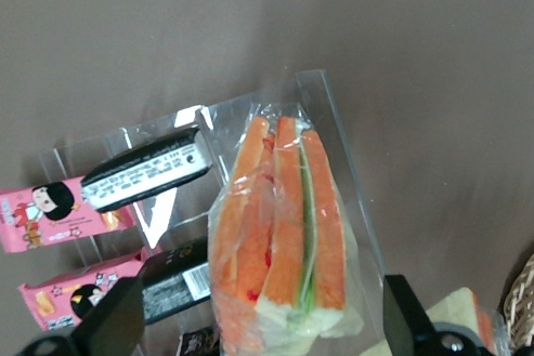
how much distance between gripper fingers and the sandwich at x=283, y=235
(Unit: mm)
About 17 millimetres from the sandwich at x=283, y=235.
